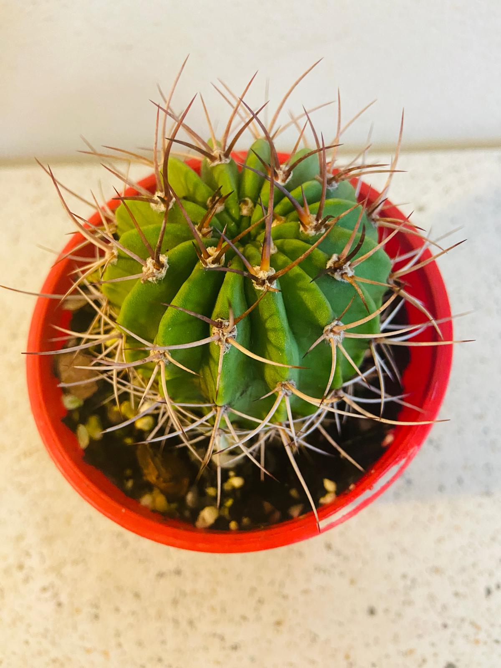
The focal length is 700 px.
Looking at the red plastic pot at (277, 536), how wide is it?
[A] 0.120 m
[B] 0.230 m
A
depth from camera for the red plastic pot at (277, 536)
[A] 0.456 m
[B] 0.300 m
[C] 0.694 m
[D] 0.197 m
D
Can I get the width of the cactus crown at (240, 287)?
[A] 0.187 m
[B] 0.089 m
B
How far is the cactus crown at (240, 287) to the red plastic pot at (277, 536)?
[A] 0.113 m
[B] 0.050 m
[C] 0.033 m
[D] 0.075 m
D
